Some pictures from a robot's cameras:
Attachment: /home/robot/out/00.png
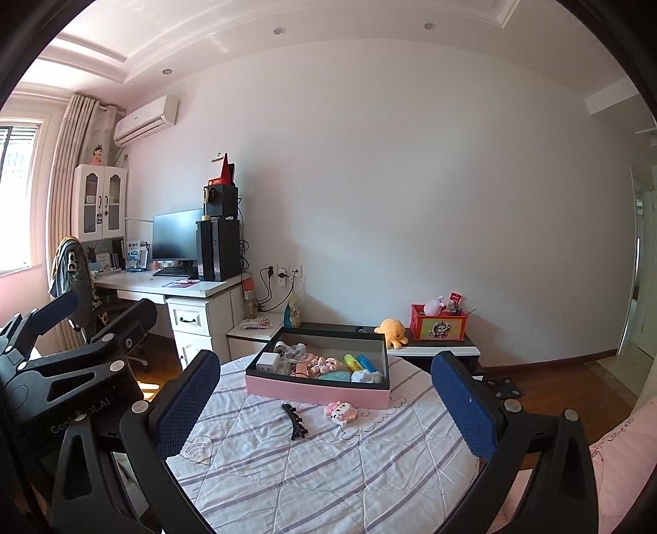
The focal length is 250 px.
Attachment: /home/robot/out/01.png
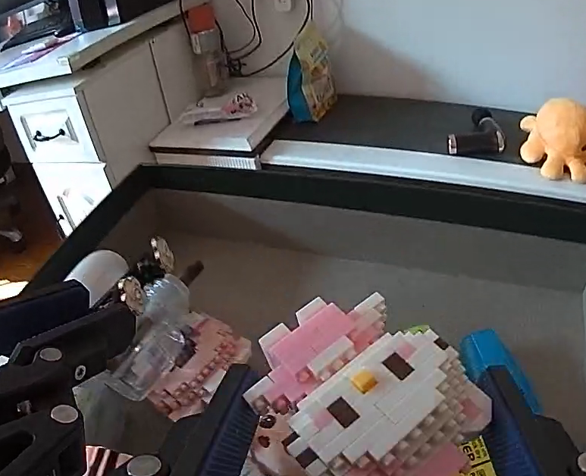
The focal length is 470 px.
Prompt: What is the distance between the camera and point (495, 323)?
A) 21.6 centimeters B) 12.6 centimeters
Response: A)

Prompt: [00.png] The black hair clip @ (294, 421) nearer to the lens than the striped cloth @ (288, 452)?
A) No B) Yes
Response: A)

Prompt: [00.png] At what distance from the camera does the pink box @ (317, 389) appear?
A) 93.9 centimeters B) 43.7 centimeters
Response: B)

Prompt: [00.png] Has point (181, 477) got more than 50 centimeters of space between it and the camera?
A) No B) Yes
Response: A)

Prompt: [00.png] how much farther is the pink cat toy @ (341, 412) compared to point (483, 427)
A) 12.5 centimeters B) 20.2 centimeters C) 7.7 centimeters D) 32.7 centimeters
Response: D)

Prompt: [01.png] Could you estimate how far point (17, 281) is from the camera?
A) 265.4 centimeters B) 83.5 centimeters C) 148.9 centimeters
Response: C)

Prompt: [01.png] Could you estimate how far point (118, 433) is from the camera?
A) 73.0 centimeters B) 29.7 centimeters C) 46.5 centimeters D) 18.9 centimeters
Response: D)

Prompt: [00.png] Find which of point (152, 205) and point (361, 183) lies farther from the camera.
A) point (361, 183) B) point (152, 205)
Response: B)

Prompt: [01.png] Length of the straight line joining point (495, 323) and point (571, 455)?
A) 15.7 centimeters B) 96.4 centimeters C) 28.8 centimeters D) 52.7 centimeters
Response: A)

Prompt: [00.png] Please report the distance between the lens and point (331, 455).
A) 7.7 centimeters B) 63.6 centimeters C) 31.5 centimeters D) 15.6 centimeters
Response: C)

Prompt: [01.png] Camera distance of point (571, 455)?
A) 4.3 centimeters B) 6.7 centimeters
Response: B)

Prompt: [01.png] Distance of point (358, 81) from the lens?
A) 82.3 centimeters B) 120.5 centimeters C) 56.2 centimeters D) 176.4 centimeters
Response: B)

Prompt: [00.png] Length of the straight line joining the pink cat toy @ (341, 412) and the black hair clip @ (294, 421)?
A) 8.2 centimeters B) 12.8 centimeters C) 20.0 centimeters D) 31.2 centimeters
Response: A)

